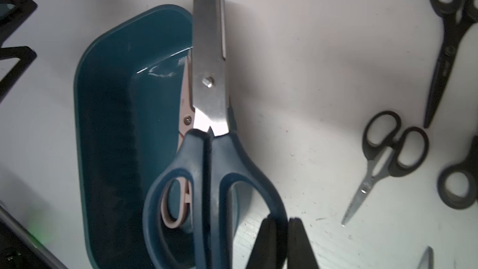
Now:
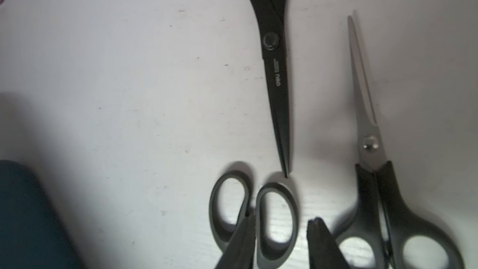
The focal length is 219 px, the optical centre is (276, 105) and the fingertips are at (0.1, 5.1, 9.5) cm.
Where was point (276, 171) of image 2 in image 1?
[419, 123]
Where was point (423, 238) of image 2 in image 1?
out of view
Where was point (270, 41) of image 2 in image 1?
[451, 50]
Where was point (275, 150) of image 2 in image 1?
[423, 111]
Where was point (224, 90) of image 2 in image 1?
[401, 65]
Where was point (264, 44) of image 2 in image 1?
[446, 50]
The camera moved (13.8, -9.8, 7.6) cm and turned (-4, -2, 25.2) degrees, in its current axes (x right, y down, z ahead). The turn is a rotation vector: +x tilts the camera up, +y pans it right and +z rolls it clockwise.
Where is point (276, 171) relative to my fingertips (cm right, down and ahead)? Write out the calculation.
Match in image 1: (419, 123)
Lens distortion: small
Without the rotation = (419, 123) rotated by (4, 2, -25.2) degrees = (421, 42)
Parallax in x = 421 - 276 = 145 px
Pixels from centre = 421 - 276 = 145 px
Depth = (focal length * move right - pixels from centre * move ahead) / parallax = (219 * 13.8 - 145 * 7.6) / 145 = (3022.2 - 1102) / 145 = 1920.2 / 145 = 13.2 cm
Right of the camera ~ 0.0 cm
Down from the camera ~ 3.7 cm
From the fingertips = (right, down, depth) - fingertips = (0.0, 3.7, 13.2) - (0.1, 5.1, 9.5) = (-0.1, -1.4, 3.7) cm
If I closed now, would that point be between the fingertips? no
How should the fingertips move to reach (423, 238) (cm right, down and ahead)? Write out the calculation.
Match in image 1: out of view, so can't triangulate
Depth ~ 11.0 cm
Right of the camera ~ 7.4 cm
Down from the camera ~ 6.3 cm
From the fingertips = (right, down, depth) - fingertips = (7.4, 6.3, 11.0) - (0.1, 5.1, 9.5) = (7.3, 1.2, 1.5) cm
If I closed now, would that point be between the fingertips? no
